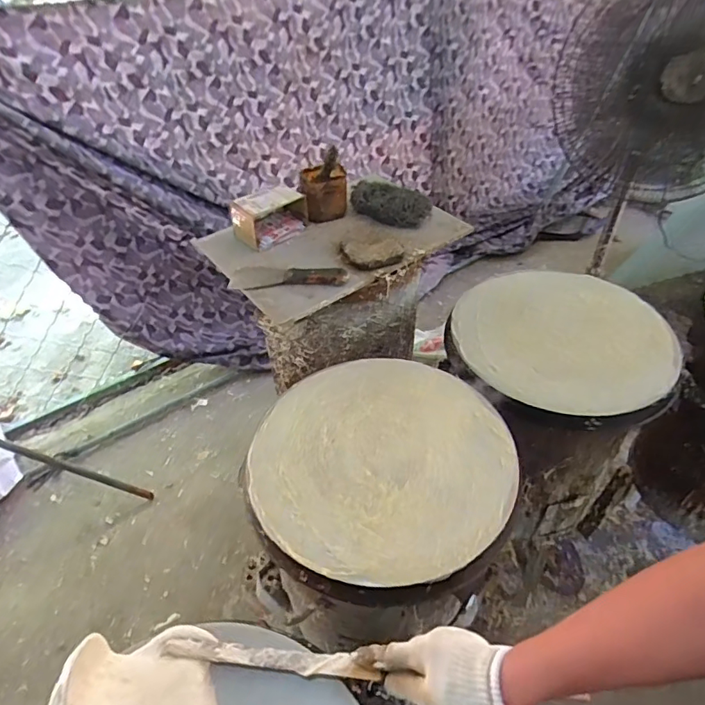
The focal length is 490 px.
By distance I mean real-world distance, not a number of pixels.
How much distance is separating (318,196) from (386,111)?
134.3 cm

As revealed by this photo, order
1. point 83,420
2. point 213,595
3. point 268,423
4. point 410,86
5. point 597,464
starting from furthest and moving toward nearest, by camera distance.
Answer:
point 410,86
point 83,420
point 213,595
point 597,464
point 268,423

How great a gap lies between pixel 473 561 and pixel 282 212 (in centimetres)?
77.7

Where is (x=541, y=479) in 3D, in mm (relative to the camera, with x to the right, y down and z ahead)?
(375, 252, 973)

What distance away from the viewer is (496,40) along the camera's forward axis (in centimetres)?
229.8

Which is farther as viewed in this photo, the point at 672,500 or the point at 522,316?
the point at 672,500

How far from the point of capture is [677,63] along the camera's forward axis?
3.274 ft

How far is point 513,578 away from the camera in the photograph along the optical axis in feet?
4.580

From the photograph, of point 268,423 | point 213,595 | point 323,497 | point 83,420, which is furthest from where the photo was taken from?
point 83,420

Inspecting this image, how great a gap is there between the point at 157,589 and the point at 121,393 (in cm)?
89.7

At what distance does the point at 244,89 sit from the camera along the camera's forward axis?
1.801 meters

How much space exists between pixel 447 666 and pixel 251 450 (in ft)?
1.348

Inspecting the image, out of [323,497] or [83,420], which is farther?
[83,420]

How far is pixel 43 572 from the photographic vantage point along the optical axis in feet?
4.739

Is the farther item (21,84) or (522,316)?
(21,84)

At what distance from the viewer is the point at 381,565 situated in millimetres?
610

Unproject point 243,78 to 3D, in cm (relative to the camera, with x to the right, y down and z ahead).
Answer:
(-39.4, -99.5, 177.6)

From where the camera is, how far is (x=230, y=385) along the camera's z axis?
195.6 centimetres

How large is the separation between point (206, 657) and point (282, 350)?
2.155ft

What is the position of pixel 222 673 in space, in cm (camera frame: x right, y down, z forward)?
(-13.8, 34.0, 51.8)

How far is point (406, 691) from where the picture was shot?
48.2cm

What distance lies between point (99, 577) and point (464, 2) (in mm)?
2463

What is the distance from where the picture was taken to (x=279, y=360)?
1.128m
